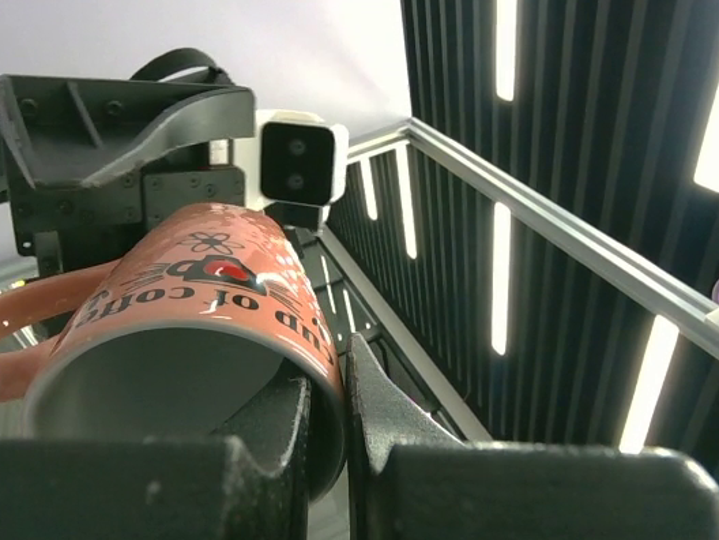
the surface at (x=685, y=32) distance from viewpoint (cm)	144.5
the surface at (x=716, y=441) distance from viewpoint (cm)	199.7
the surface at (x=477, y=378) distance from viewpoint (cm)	346.5
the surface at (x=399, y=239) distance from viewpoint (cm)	364.7
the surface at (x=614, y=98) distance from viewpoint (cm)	173.5
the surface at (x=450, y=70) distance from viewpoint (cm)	244.3
